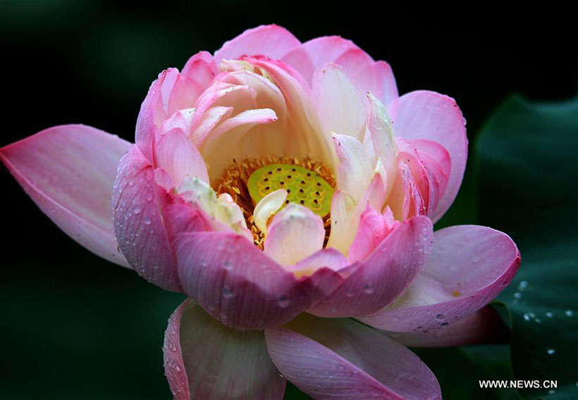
Query: the flower center at (278,176), width
[cm] Leave out the unit.
Result: 4.1
Query: Say the depth of the yellow seed pod. [cm] Leave out the unit.
Result: 34.4
Query: What's the range from the camera to the flower center at (278,176) (cm)? Leave out the unit.
Result: 34.8
Query: What's the span of the yellow seed pod along its longest direction (cm)? Leave out the unit.
Result: 2.9
Query: Estimate how far from the lens the outer pink petal at (453,280) is. [cm] Leave out the unit.
Result: 31.9
Query: Tell me the distance between the flower center at (278,176) and the outer pink petal at (453,280). [cm] Leave out the unit.
Result: 7.1
